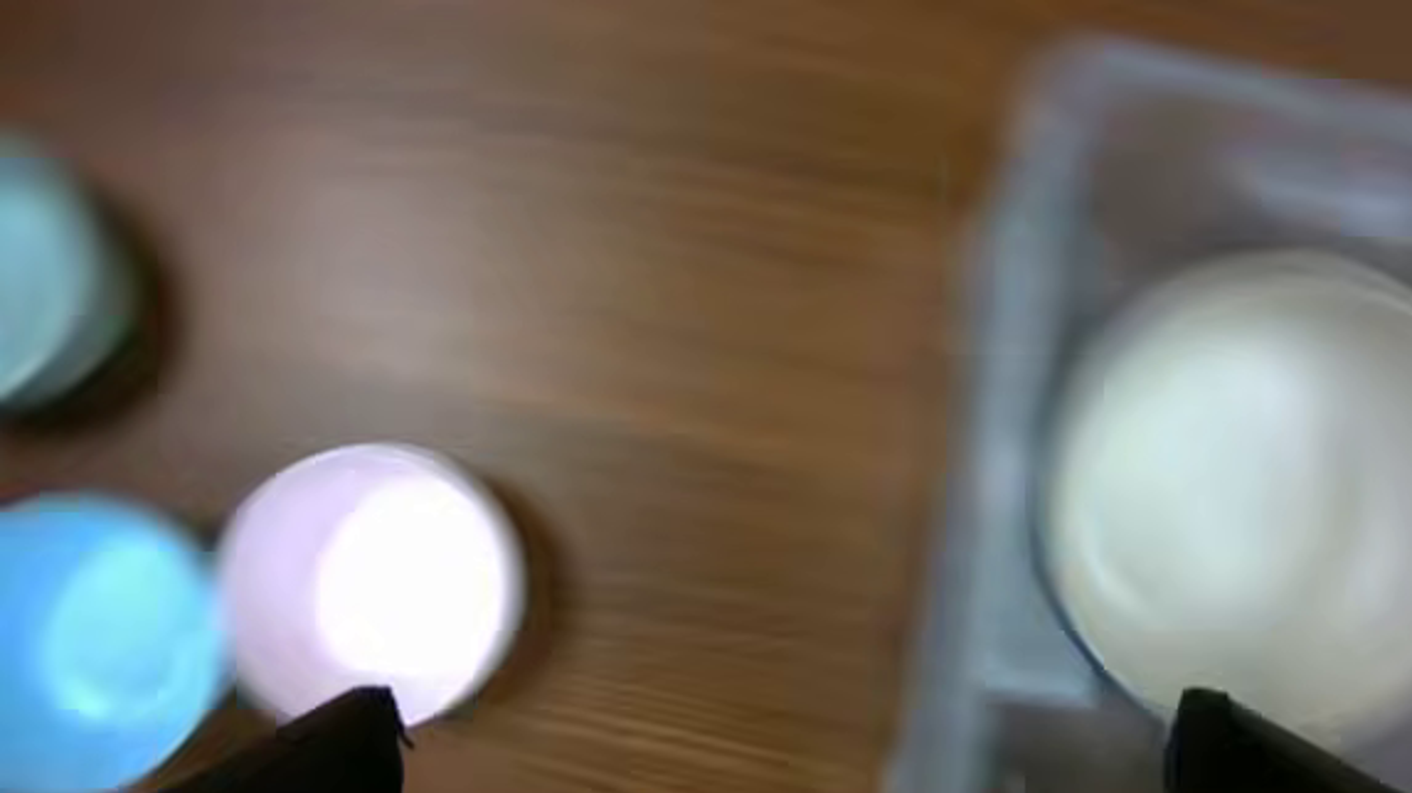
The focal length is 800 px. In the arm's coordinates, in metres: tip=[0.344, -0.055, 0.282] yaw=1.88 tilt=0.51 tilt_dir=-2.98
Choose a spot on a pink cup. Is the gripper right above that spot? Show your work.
Pink cup: at (370, 579)
Spot straight below the gripper: (738, 544)
Offset right in the picture ≈ -0.172 m
Offset up in the picture ≈ -0.018 m
Picture right, in the arm's axes = (cos(yaw), sin(yaw)) = (cos(1.88), sin(1.88)) = (-0.304, 0.953)
Picture up, in the arm's axes = (-sin(yaw), cos(yaw)) = (-0.953, -0.304)
Move = offset right × picture right + offset up × picture up = -0.172 × (-0.304, 0.953) + (-0.018) × (-0.953, -0.304) = (0.069, -0.158) m
New position = tip + move = (0.344, -0.055) + (0.069, -0.158) = (0.413, -0.213) m
Distance to move = √(0.069² + (-0.158)²) = 0.172 m
Lined up (within 0.02 m)? 0.172 ≥ 0.02, so no
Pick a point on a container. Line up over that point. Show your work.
Container: at (986, 614)
Spot straight below the gripper: (738, 544)
Offset right in the picture ≈ 0.124 m
Offset up in the picture ≈ -0.034 m
Picture right, in the arm's axes = (cos(yaw), sin(yaw)) = (cos(1.88), sin(1.88)) = (-0.304, 0.953)
Picture up, in the arm's axes = (-sin(yaw), cos(yaw)) = (-0.953, -0.304)
Move = offset right × picture right + offset up × picture up = 0.124 × (-0.304, 0.953) + (-0.034) × (-0.953, -0.304) = (-0.005, 0.129) m
New position = tip + move = (0.344, -0.055) + (-0.005, 0.129) = (0.339, 0.074) m
Distance to move = √((-0.005)² + 0.129²) = 0.129 m
Already lined up (within 0.02 m)? 0.129 ≥ 0.02, so no
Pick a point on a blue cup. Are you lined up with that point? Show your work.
Blue cup: at (85, 644)
Spot straight below the gripper: (738, 544)
Offset right in the picture ≈ -0.298 m
Offset up in the picture ≈ -0.048 m
Picture right, in the arm's axes = (cos(yaw), sin(yaw)) = (cos(1.88), sin(1.88)) = (-0.304, 0.953)
Picture up, in the arm's axes = (-sin(yaw), cos(yaw)) = (-0.953, -0.304)
Move = offset right × picture right + offset up × picture up = -0.298 × (-0.304, 0.953) + (-0.048) × (-0.953, -0.304) = (0.136, -0.269) m
New position = tip + move = (0.344, -0.055) + (0.136, -0.269) = (0.480, -0.324) m
Distance to move = √(0.136² + (-0.269)²) = 0.301 m
Lined up (within 0.02 m)? 0.301 ≥ 0.02, so no
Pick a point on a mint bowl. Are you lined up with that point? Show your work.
Mint bowl: at (50, 294)
Spot straight below the gripper: (738, 544)
Offset right in the picture ≈ -0.314 m
Offset up in the picture ≈ 0.112 m
Picture right, in the arm's axes = (cos(yaw), sin(yaw)) = (cos(1.88), sin(1.88)) = (-0.304, 0.953)
Picture up, in the arm's axes = (-sin(yaw), cos(yaw)) = (-0.953, -0.304)
Move = offset right × picture right + offset up × picture up = -0.314 × (-0.304, 0.953) + 0.112 × (-0.953, -0.304) = (-0.011, -0.333) m
New position = tip + move = (0.344, -0.055) + (-0.011, -0.333) = (0.333, -0.388) m
Distance to move = √((-0.011)² + (-0.333)²) = 0.333 m
Lined up (within 0.02 m)? 0.333 ≥ 0.02, so no
